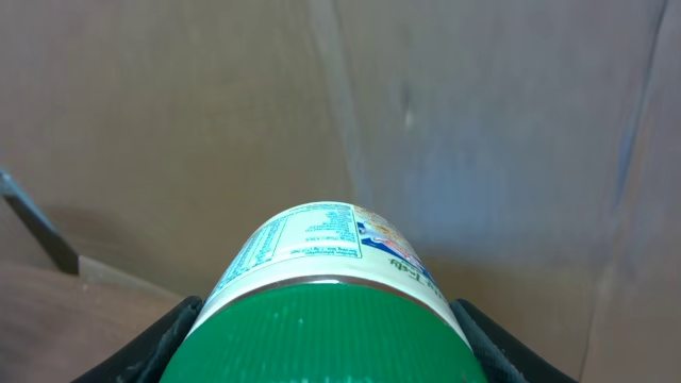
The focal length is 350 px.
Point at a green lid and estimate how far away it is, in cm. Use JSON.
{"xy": [311, 333], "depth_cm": 6.0}
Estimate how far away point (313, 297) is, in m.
0.07
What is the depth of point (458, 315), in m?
0.08
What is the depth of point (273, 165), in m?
0.24
